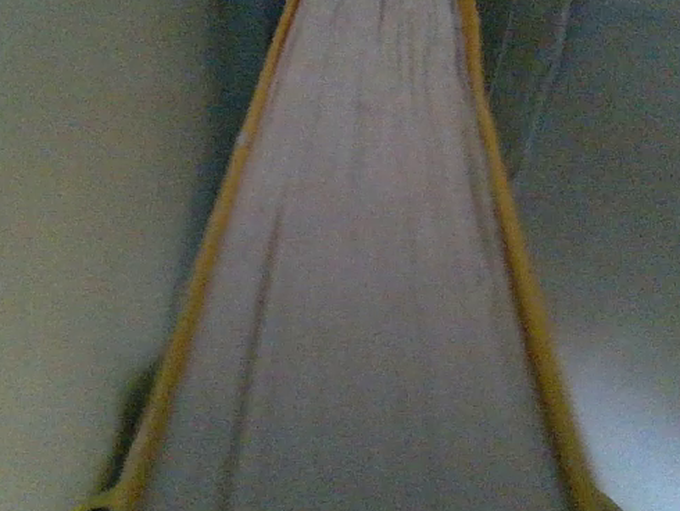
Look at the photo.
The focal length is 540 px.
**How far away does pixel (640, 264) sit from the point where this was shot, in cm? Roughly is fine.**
Looks like 20 centimeters.

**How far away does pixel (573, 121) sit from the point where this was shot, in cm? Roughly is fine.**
Looks like 22 centimeters.

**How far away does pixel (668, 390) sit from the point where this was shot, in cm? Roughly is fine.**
Looks like 19 centimeters.

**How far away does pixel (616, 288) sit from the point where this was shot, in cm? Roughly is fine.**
Looks like 21 centimeters.

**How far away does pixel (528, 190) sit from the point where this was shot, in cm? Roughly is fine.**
Looks like 24 centimeters.

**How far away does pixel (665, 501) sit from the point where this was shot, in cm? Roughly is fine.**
Looks like 19 centimeters.

